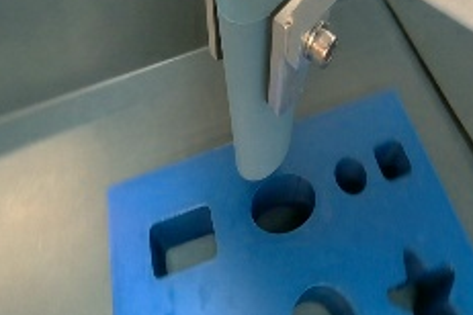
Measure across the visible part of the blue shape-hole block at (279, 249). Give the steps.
True span ≈ 23.2 cm
Opposite edges: (111, 257), (467, 241)
Span in the image = sqrt((467 - 111)^2 + (257 - 241)^2) = 356 px
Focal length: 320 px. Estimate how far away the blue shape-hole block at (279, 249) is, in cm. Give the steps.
Distance from the camera = focal length * true span / span in the image = 320 * 23.2 / 356 = 20.9 cm
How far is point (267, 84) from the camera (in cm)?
14.0
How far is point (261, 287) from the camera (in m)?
0.20
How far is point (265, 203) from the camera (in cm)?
24.7
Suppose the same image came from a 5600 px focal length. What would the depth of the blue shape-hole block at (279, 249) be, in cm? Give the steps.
Distance from the camera = focal length * true span / span in the image = 5600 * 23.2 / 356 = 364.9 cm
